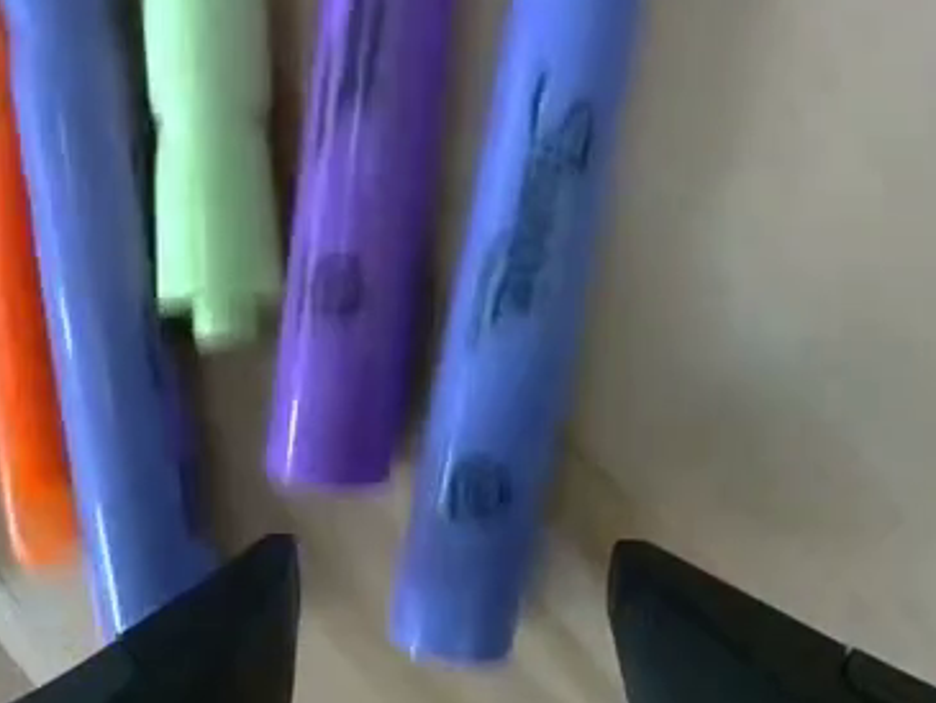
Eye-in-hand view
<question>Which side, right or left, should the arm veer to avoid clipping the green marker at (239, 216)?
1: right
2: left</question>
<answer>1</answer>
<question>For a person standing opposite the camera and facing it, which side of the green marker at (239, 216) is the purple marker at (385, 11) on from their point of view, left or right?
1: left
2: right</question>
<answer>1</answer>
